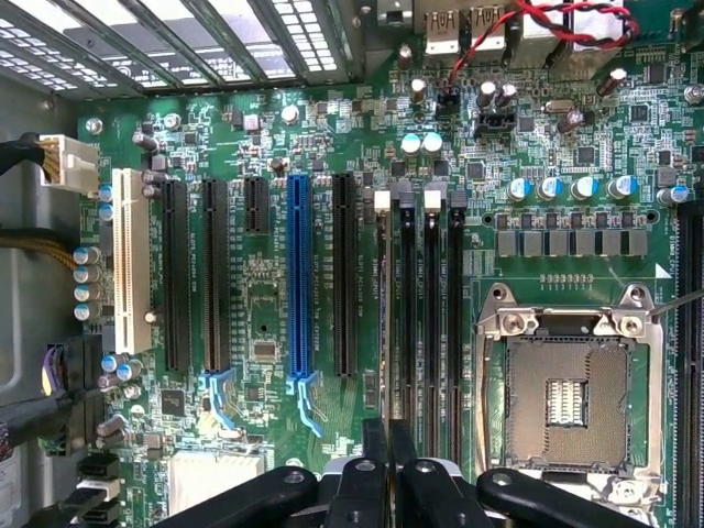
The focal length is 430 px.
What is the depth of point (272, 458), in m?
0.207
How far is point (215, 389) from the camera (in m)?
0.195
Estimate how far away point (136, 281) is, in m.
0.202
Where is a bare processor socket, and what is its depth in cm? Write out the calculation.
Location: (567, 397)
Endpoints: (565, 467), (569, 338)
Size in the image = sqrt((569 - 565)^2 + (467 - 338)^2) = 129 px
True size ≈ 5.7 cm
Depth = focal length * true size / size in the image = 430 * 5.7 / 129 = 19.0 cm
